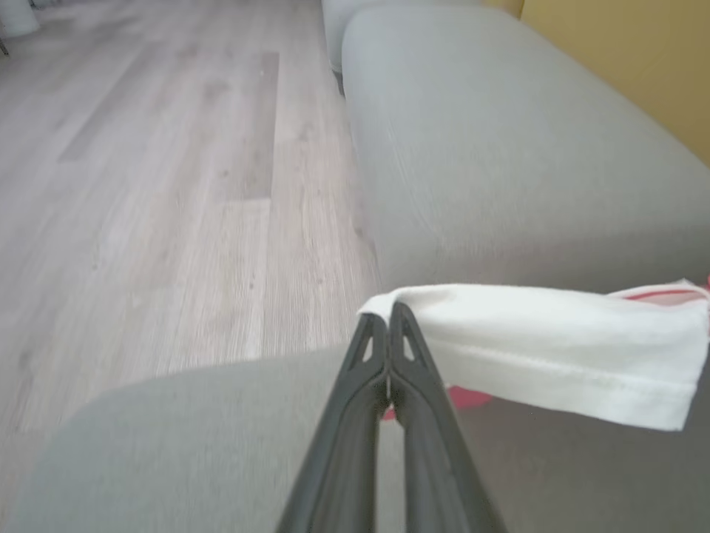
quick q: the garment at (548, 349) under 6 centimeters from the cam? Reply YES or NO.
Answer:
NO
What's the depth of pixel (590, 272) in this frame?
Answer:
roughly 48.0 centimeters
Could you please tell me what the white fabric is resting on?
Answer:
The white fabric is resting on the grey upholstered seat.
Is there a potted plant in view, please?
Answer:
No, there is no potted plant in view.
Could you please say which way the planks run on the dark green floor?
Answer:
The floor is actually pale greyish wood-look, with planks running away from the camera.
